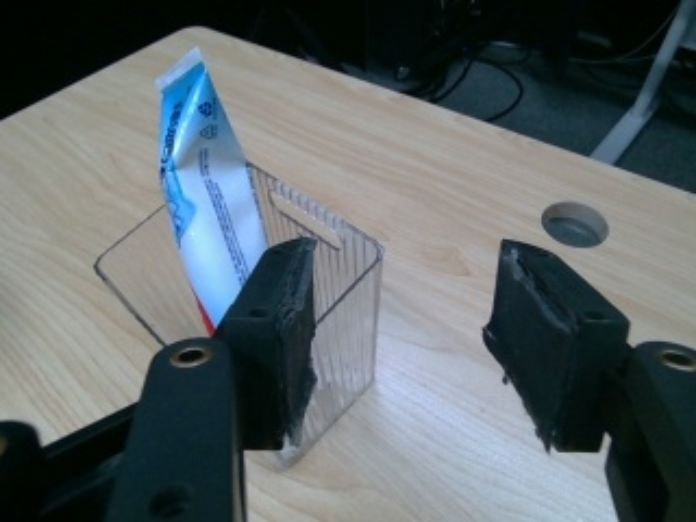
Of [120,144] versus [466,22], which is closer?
[120,144]

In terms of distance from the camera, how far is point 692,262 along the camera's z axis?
0.329m

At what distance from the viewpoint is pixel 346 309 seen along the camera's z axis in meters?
0.198

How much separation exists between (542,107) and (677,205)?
135.9cm

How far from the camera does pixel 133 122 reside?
488 mm

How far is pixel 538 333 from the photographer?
0.270 feet

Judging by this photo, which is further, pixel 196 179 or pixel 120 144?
pixel 120 144

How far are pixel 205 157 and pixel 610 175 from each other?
0.337 meters

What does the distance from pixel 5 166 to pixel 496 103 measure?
4.919 feet

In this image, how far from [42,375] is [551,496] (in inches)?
12.35

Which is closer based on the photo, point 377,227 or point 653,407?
point 653,407

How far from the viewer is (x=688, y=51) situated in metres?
1.654

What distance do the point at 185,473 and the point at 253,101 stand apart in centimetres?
49.6

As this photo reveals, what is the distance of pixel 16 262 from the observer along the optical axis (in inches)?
14.76

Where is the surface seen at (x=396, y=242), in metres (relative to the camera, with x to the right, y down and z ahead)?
(0.038, -0.014, 0.361)

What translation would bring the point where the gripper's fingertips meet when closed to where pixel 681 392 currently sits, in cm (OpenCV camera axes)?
(3.1, 0.9, -5.2)

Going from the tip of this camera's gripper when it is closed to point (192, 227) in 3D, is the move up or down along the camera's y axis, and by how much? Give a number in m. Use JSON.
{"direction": "up", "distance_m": 0.024}

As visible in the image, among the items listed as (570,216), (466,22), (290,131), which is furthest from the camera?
(466,22)

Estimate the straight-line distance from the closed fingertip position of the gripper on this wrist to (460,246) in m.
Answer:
0.252

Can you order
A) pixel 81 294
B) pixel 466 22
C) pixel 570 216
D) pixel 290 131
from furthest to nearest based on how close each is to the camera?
1. pixel 466 22
2. pixel 290 131
3. pixel 570 216
4. pixel 81 294

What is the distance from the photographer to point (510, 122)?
5.032 feet

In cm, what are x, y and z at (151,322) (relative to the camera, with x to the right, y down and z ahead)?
(-10.9, 3.5, 26.7)

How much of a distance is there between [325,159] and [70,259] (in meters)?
0.222

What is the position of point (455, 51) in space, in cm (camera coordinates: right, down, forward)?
(39.7, -77.1, 171.6)

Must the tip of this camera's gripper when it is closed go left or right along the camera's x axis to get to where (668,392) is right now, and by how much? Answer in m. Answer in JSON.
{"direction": "right", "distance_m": 0.029}

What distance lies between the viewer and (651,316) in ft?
0.994

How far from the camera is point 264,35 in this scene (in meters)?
1.292
